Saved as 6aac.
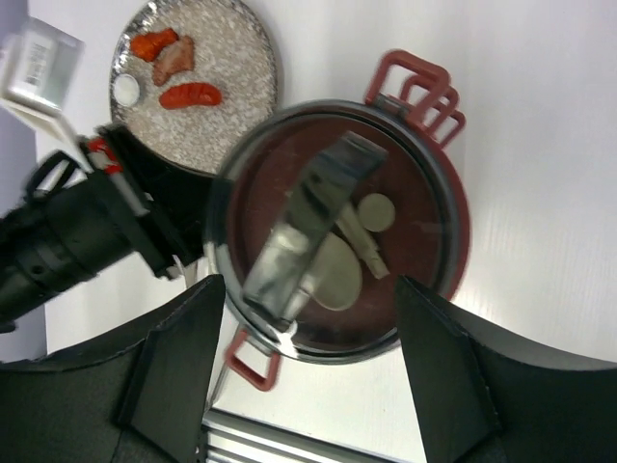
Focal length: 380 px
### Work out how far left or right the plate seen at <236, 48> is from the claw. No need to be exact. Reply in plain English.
The arm's lateral step to align the jaws with the plate seen at <236, 48> is 0.09 meters left.

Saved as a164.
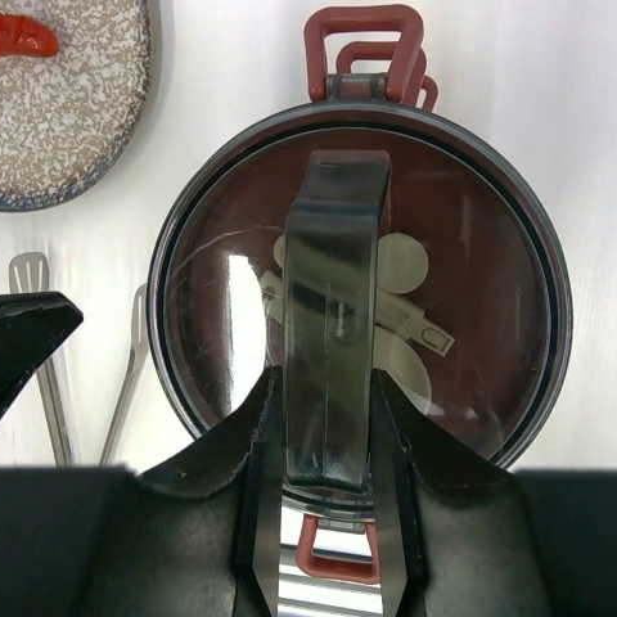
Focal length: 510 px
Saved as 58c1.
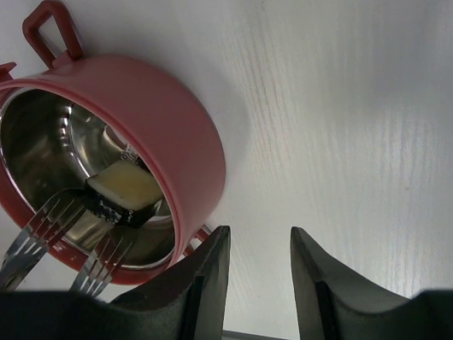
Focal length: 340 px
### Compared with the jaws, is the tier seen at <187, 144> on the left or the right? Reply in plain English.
To bring the tool in line with the tier seen at <187, 144>, nudge it left.

